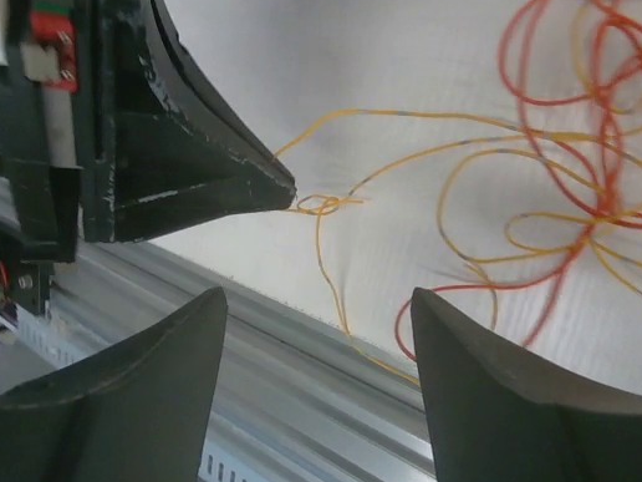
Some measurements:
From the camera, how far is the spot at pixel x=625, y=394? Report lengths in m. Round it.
about 0.07 meters
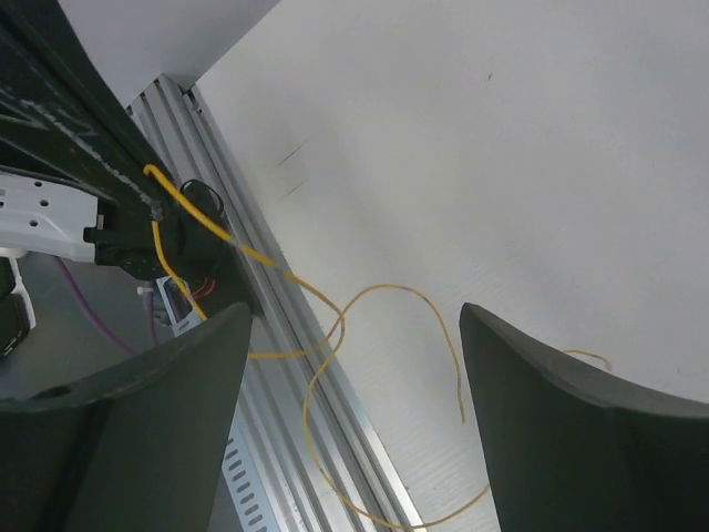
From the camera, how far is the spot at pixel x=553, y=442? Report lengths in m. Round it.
about 0.08 meters
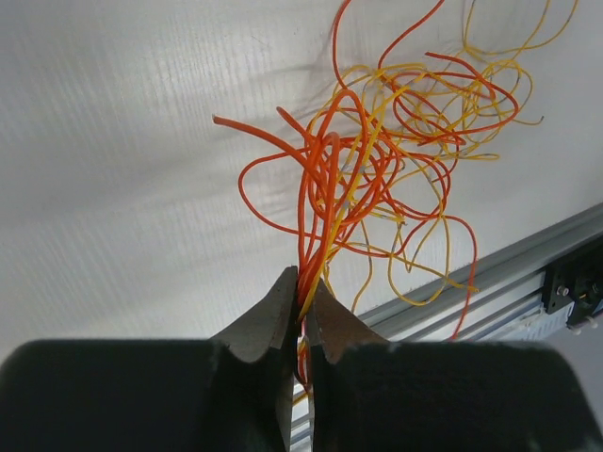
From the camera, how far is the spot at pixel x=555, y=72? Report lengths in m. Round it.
about 0.31 meters
